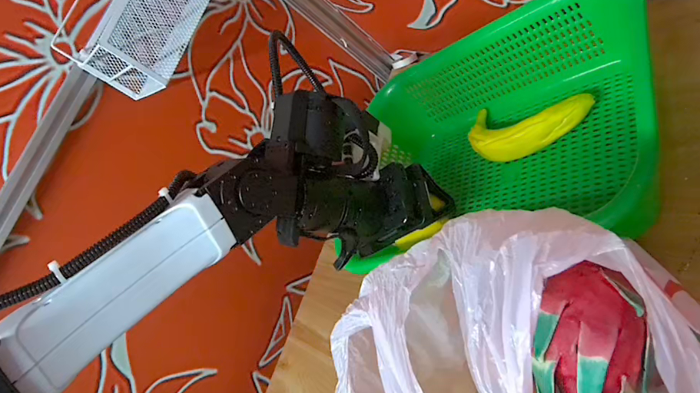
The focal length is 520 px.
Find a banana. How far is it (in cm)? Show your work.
Position in the image: (504, 145)
Edges: (469, 139), (580, 122)
Span in pixels = √((580 - 469)² + (139 - 122)²) = 112 px
Real span ≈ 12.7 cm
Depth = focal length × real span / span in pixels = 520 × 12.7 / 112 = 59.0 cm
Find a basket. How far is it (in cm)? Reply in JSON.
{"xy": [565, 46], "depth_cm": 56.7}
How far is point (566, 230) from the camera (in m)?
0.256
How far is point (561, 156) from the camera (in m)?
0.552
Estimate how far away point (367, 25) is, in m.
0.895
